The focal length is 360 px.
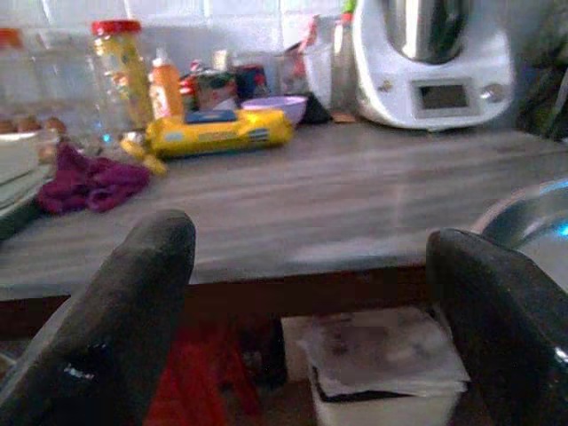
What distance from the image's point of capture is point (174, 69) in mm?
714

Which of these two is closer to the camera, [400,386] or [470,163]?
[470,163]

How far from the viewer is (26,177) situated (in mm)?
514

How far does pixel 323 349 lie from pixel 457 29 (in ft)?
2.29

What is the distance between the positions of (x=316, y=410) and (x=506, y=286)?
842 mm

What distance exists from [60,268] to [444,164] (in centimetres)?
47.7

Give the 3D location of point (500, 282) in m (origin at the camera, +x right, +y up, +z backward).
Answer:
(0.043, -0.015, -0.072)

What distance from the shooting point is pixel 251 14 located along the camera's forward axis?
2.870ft

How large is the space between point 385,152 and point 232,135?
0.25 metres

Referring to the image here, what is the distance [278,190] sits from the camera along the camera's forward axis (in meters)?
0.46

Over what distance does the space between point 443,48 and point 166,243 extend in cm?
75.0

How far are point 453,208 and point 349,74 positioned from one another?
22.41 inches

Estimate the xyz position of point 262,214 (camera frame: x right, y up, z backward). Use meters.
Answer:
(-0.027, -0.005, -0.403)

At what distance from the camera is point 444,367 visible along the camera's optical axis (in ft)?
2.45

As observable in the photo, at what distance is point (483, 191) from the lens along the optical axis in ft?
1.38

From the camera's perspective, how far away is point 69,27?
840mm

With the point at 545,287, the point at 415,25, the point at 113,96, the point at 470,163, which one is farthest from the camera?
the point at 113,96

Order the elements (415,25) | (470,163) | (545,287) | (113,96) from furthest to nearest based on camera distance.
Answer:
(113,96) → (415,25) → (470,163) → (545,287)

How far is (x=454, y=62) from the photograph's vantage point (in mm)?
691

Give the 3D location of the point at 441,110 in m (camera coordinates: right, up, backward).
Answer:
(0.281, 0.180, -0.660)

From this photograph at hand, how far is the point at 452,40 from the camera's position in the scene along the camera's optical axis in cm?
68.5

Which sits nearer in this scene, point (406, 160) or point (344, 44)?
point (406, 160)

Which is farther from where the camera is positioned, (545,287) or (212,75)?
(212,75)
